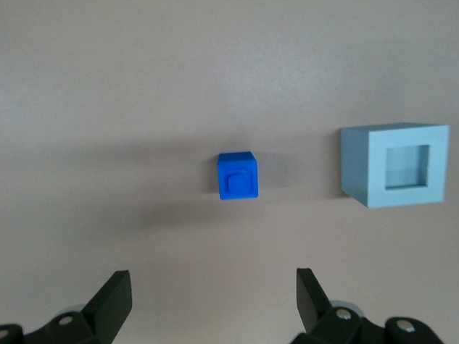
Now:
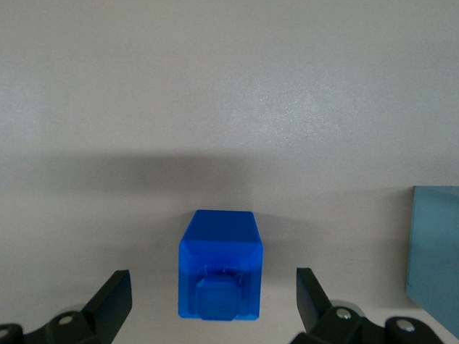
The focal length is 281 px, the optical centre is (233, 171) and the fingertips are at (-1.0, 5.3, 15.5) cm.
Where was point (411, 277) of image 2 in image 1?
[343, 180]
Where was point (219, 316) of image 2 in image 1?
[239, 195]
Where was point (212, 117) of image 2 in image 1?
[223, 100]
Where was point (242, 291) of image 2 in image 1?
[249, 183]
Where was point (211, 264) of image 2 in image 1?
[234, 171]
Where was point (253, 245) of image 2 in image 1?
[252, 160]
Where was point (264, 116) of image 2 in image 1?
[252, 96]
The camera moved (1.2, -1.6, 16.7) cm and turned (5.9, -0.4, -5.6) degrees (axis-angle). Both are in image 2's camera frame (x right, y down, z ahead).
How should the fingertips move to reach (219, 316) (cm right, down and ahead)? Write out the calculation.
Same point in image 1: (239, 195)
Lens distortion: small
With the camera's turn undone = (239, 195) rotated by (-5.9, 0.4, 5.6) degrees = (237, 225)
Disparity in y = 225 - 316 = -91 px
Pixels from centre = 225 - 171 = 54 px
Depth = (focal length * move down - pixels from centre * move ahead) / disparity = (281 * (-1.6) - 54 * 16.7) / (-91) = (-449.6 - 901.8) / (-91) = -1351.4 / (-91) = 14.9 cm
Right of the camera = (x - centre x) * depth / focal length = (219 - 233) * 14.9 / 281 = -0.7 cm
Down from the camera = (y - centre y) * depth / focal length = (316 - 171) * 14.9 / 281 = 7.7 cm
From the fingertips = (right, down, depth) - fingertips = (-0.7, 7.7, 14.9) - (-1.0, 5.3, 15.5) = (0.3, 2.4, -0.6) cm
Between the fingers? no
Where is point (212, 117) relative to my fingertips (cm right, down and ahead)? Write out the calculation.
Same point in image 1: (223, 100)
Lens distortion: small
With the camera's turn undone = (223, 100) rotated by (-5.9, 0.4, 5.6) degrees = (231, 130)
Disparity in x = 231 - 212 = 19 px
Pixels from centre = 231 - 233 = -2 px
Depth = (focal length * move right - pixels from centre * move ahead) / disparity = (281 * 1.2 - (-2) * 16.7) / 19 = (337.2 - (-33.4)) / 19 = 370.6 / 19 = 19.5 cm
Right of the camera = (x - centre x) * depth / focal length = (212 - 233) * 19.5 / 281 = -1.5 cm
Down from the camera = (y - centre y) * depth / focal length = (117 - 171) * 19.5 / 281 = -3.7 cm
From the fingertips = (right, down, depth) - fingertips = (-1.5, -3.7, 19.5) - (-1.0, 5.3, 15.5) = (-0.5, -9.0, 4.0) cm
Between the fingers? no
